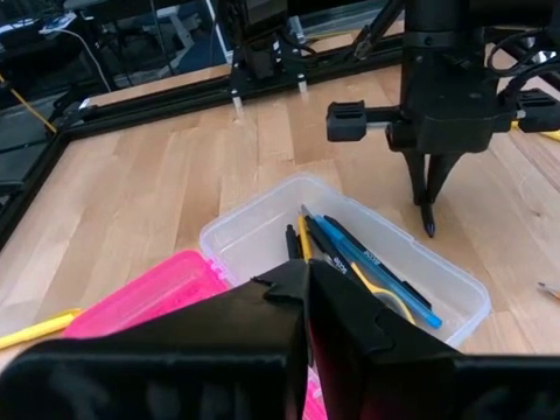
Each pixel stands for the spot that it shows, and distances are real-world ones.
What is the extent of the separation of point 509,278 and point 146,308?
30.6 cm

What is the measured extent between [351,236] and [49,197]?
1.453 feet

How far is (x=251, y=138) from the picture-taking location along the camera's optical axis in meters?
0.534

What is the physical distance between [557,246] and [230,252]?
0.919 ft

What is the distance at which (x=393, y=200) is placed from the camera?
38.8 centimetres

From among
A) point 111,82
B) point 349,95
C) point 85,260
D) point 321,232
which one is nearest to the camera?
point 321,232

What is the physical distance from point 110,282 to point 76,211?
162 mm

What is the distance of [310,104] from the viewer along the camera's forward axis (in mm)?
569

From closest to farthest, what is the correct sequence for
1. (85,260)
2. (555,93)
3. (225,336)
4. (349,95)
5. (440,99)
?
(225,336), (440,99), (85,260), (555,93), (349,95)

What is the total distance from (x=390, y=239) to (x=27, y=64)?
2157 mm

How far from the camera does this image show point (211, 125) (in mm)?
589

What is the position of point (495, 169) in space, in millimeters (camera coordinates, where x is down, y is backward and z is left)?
(-41, -388, -219)

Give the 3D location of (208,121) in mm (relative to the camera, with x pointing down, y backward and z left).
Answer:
(-139, -597, 114)

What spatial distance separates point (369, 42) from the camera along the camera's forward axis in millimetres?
582

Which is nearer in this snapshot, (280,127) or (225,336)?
(225,336)

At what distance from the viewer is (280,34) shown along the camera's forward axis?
0.579 m

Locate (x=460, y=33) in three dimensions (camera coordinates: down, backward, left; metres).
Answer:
(-0.126, -0.273, -0.129)

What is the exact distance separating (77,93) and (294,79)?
3066 mm

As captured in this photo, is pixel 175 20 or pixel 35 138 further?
pixel 35 138

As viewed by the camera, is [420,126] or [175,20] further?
[175,20]

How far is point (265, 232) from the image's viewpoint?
0.383 meters

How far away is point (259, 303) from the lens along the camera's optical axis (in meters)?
0.065

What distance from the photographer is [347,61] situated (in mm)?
607
